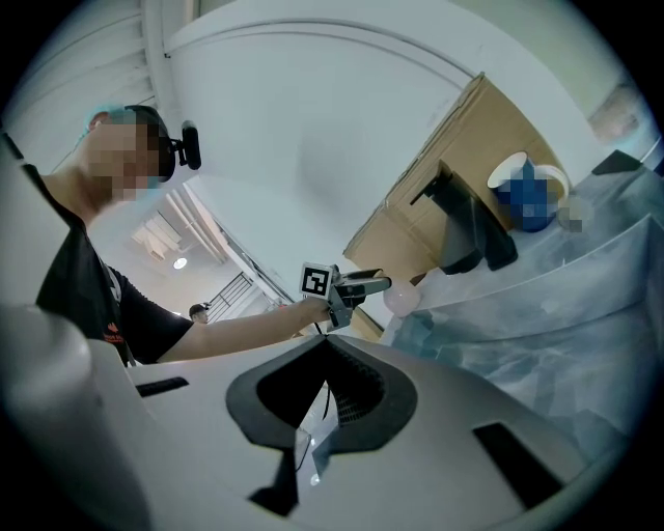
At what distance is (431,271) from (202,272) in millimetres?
8102

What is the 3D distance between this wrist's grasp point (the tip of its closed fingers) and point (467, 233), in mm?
152

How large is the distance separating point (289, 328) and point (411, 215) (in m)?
0.373

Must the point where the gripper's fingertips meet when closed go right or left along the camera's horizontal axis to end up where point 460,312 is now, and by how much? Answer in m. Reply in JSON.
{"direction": "right", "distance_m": 0.228}

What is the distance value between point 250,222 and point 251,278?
18.109ft

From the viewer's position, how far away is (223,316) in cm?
617.4

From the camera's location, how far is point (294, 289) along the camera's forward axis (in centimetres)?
182.1

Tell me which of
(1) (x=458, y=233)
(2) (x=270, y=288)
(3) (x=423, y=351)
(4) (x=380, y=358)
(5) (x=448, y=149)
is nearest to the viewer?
(4) (x=380, y=358)

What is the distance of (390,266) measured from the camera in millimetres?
478

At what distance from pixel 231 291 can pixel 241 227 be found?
6.528 meters

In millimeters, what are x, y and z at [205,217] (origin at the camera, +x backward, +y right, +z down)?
(-4375, -4191, -1527)

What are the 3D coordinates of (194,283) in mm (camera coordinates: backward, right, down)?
(-5545, -5902, 928)

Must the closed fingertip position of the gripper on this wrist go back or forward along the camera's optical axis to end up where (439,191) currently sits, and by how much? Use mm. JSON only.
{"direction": "forward", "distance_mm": 55}

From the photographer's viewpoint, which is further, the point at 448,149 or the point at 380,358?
the point at 448,149

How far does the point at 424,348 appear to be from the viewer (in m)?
0.295

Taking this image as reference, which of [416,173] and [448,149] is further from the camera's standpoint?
[416,173]

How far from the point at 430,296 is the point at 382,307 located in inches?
19.35

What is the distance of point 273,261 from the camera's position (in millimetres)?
1563

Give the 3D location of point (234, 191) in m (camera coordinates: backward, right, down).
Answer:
(-0.969, -0.683, -0.511)

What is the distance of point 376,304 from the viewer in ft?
2.525

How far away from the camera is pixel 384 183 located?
33.4 cm

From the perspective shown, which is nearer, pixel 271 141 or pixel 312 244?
pixel 271 141

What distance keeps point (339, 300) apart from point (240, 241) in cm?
217.6

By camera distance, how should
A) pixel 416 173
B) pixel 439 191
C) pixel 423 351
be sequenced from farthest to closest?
pixel 423 351 > pixel 416 173 > pixel 439 191

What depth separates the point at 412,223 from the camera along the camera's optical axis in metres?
0.329

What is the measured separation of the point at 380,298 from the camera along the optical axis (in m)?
0.694

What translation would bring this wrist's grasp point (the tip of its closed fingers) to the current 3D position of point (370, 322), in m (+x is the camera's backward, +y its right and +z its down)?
(-0.851, 0.270, 0.332)
